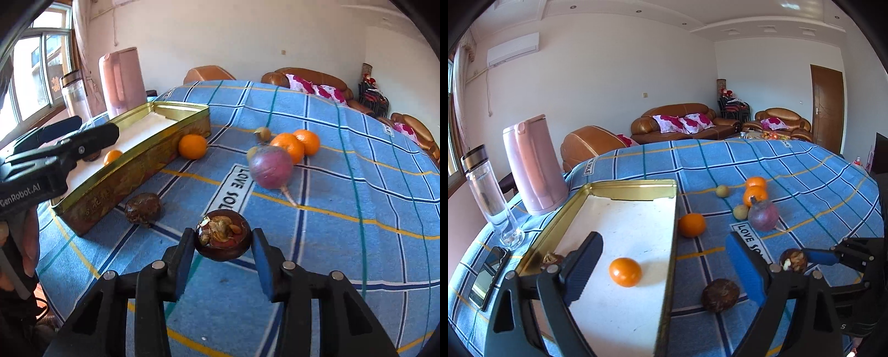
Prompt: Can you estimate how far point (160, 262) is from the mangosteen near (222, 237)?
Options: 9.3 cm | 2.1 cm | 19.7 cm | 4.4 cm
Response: 4.4 cm

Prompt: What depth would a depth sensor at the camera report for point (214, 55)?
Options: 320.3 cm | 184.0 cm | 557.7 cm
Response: 184.0 cm

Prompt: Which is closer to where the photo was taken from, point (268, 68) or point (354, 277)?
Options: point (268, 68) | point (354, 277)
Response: point (354, 277)

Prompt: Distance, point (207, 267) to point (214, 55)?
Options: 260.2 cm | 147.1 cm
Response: 260.2 cm

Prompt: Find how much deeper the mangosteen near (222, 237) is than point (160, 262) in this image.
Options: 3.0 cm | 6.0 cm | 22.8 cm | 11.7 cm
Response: 3.0 cm

